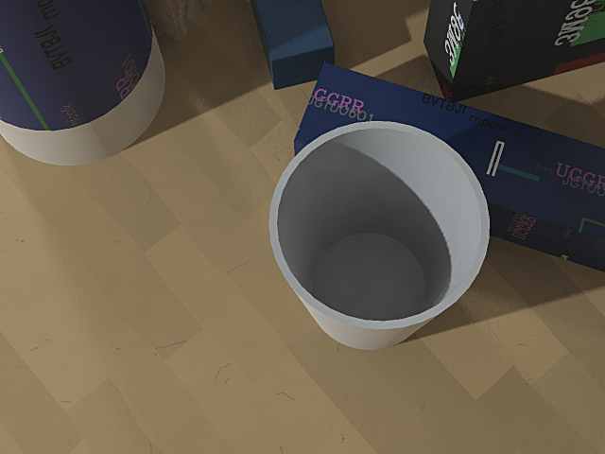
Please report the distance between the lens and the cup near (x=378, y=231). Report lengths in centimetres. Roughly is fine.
About 46 cm
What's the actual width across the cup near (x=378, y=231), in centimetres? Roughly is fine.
About 8 cm
